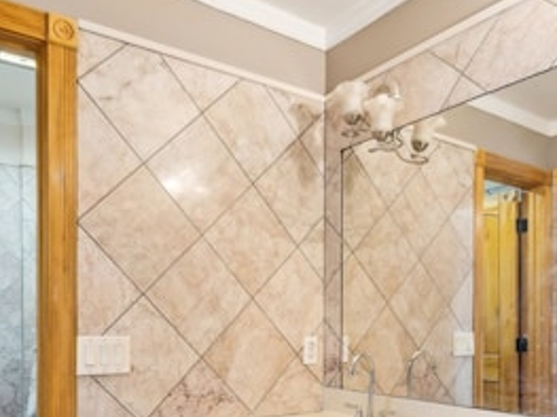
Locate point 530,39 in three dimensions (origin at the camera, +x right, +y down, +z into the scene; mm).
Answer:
(754, -472, 1773)

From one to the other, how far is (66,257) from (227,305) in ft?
1.99

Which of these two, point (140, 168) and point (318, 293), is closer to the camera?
point (140, 168)

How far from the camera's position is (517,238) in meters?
1.75

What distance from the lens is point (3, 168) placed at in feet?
10.8

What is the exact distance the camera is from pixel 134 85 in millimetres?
1949

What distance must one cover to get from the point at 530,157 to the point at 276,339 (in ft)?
3.61

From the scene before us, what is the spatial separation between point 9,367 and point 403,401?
7.83ft

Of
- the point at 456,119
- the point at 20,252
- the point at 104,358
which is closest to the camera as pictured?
the point at 104,358

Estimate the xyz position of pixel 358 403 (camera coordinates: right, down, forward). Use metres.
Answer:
(0.32, 0.80, 2.04)

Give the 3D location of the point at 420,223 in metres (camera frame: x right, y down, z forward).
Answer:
(0.54, 0.08, 2.08)

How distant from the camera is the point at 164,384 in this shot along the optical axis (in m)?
1.78

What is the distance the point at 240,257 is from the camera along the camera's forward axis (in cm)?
206

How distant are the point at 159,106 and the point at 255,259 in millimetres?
645

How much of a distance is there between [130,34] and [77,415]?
1.30 meters

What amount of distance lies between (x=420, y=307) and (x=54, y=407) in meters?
1.34

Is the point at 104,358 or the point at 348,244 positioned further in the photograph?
the point at 348,244

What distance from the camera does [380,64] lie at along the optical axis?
228cm

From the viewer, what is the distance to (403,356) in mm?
1984

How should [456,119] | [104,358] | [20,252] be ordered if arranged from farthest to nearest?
[20,252]
[456,119]
[104,358]

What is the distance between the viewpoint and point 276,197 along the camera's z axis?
2224mm

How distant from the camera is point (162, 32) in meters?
2.07

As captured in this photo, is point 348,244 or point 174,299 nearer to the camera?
point 174,299
